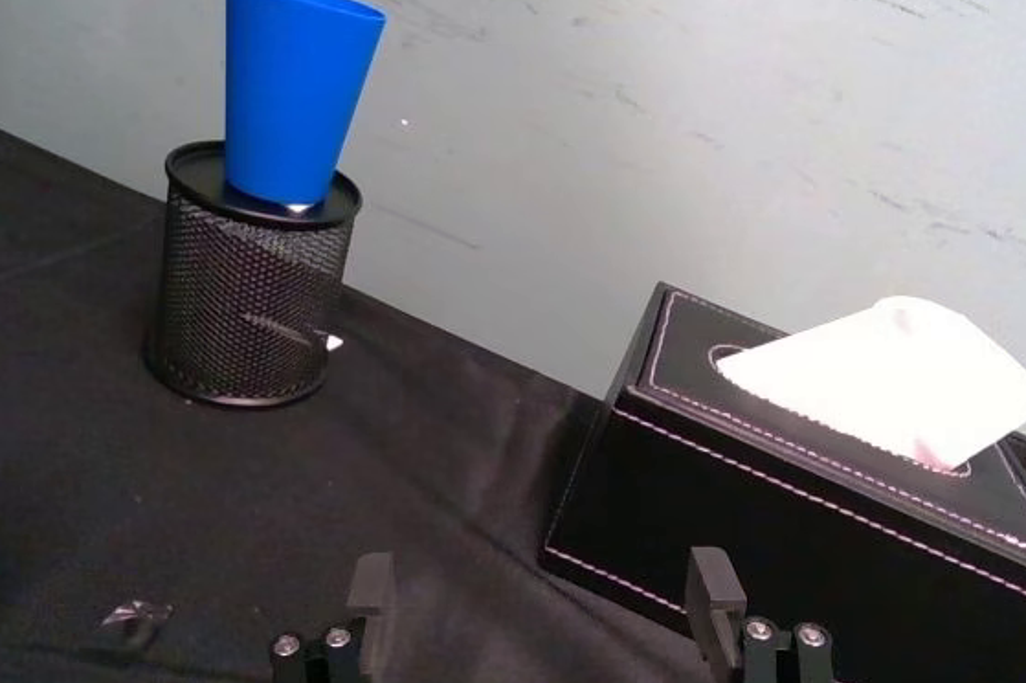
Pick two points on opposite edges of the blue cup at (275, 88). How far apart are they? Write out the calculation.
Physical size ≈ 4.9 cm
Edges: (227, 72), (350, 113)
Size in the image = sqrt((350 - 227)^2 + (113 - 72)^2) = 130 px
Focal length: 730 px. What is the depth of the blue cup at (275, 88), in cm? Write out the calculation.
Depth = focal length * physical size / size in the image = 730 * 4.9 / 130 = 27.5 cm
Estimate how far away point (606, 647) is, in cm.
27.6
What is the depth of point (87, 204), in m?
0.453
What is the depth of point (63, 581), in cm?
23.1
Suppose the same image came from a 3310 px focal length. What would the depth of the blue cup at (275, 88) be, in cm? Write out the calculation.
Depth = focal length * physical size / size in the image = 3310 * 4.9 / 130 = 124.8 cm
